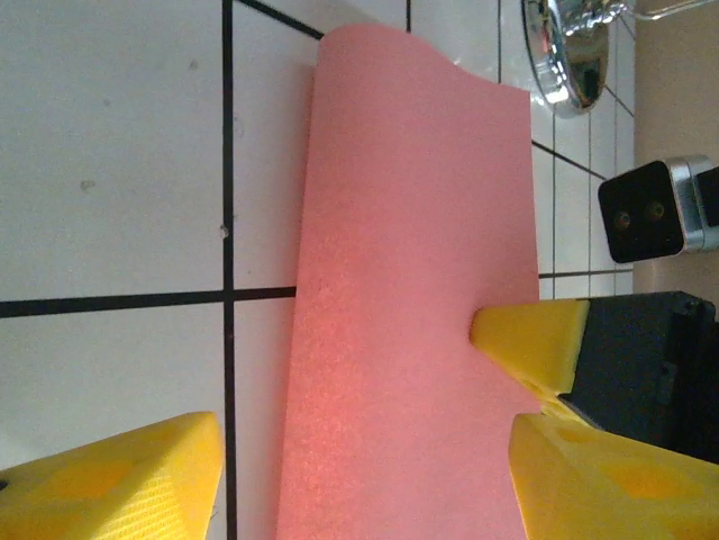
I'd like the distance from the camera to the pink paper seen at (418, 219). (in inches) Approximately 7 inches
Operator check: the pink paper seen at (418, 219) left or right of TCP? Right
